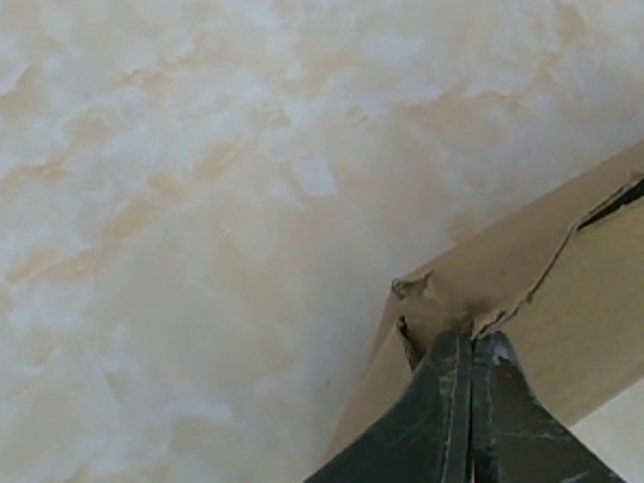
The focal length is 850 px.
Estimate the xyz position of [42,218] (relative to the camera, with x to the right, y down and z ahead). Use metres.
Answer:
(-0.086, -0.007, 0.284)

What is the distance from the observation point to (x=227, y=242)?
290 mm

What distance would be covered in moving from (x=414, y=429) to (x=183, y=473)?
7.02 inches

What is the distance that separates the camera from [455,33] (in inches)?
13.24

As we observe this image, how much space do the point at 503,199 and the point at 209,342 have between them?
11.8cm

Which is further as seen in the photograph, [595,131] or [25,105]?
[595,131]

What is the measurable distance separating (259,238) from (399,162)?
0.194ft

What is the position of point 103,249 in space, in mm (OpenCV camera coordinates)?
(-68, 2, 283)

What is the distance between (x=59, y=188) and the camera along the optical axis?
288 mm

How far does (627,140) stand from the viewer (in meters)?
0.33

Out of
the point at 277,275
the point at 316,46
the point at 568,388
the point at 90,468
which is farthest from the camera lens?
the point at 316,46

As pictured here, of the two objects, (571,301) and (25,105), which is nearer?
(571,301)

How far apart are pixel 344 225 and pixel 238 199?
0.121 ft

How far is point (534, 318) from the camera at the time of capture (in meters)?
0.15

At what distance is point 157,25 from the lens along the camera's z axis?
0.32 metres

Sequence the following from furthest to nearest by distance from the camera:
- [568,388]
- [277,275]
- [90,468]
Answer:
1. [277,275]
2. [90,468]
3. [568,388]

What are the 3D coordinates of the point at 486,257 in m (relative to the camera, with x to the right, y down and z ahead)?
(0.030, 0.003, 0.155)

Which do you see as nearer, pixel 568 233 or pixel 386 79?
pixel 568 233

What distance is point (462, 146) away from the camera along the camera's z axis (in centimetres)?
31.8

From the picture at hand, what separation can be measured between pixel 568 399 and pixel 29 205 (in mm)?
195

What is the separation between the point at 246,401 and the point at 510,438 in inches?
7.33

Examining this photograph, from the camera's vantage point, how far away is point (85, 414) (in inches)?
10.42

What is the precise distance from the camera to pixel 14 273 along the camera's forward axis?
0.907 feet
